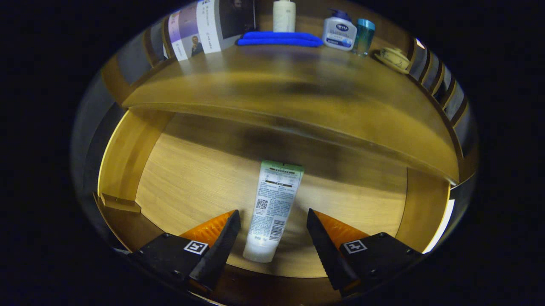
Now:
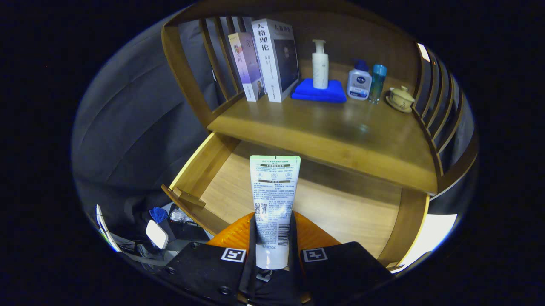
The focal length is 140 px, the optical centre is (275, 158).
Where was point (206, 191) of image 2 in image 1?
[138, 191]
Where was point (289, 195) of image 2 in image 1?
moved
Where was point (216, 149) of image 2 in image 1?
[135, 131]
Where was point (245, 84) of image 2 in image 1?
[174, 42]
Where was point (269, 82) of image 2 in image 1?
[204, 29]
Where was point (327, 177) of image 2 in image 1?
[298, 156]
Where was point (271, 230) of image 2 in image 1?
moved
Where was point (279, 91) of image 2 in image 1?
[217, 38]
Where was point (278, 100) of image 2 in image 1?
[217, 49]
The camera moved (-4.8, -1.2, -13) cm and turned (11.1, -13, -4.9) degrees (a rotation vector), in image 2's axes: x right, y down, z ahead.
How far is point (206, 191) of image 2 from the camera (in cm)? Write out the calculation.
Same point in image 1: (138, 191)
Lens distortion: too large to triangulate
Depth by eye ~ 33.7 cm
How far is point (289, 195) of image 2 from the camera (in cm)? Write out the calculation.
Same point in image 1: it moved, so can't triangulate
Depth by eye ~ 11.3 cm
